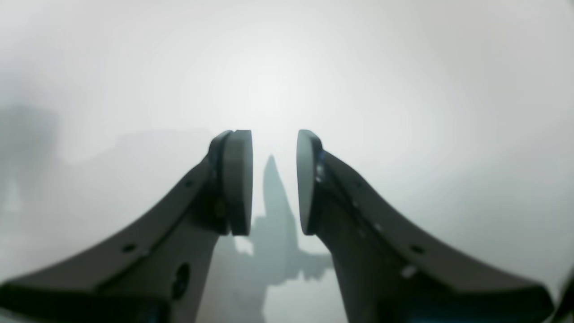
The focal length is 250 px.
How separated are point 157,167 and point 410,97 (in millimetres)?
197

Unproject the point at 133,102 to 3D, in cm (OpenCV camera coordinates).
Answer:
(-10.3, -4.0, 16.5)

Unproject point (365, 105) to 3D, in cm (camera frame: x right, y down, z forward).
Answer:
(6.0, -4.3, 18.9)

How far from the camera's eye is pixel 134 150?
0.553 feet

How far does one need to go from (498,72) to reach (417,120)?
8.3 cm

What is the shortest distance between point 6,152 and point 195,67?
13.5cm

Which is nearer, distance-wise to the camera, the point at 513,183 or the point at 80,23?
the point at 80,23

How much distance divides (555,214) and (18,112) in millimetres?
446

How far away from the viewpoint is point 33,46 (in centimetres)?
15.3

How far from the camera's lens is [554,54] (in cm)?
20.9

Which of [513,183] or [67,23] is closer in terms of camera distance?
[67,23]

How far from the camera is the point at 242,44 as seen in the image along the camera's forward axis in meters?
0.171

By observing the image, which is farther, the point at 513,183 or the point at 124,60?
the point at 513,183

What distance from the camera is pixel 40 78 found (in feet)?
0.509

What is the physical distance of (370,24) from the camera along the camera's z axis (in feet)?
0.598

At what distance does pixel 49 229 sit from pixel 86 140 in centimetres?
6.9

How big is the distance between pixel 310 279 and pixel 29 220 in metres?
0.207

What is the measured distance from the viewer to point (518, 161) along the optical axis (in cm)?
21.7

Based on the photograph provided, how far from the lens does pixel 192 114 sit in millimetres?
171

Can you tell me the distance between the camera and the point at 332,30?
0.179m

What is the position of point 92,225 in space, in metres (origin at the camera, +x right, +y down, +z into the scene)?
(-0.137, 0.045, 0.172)
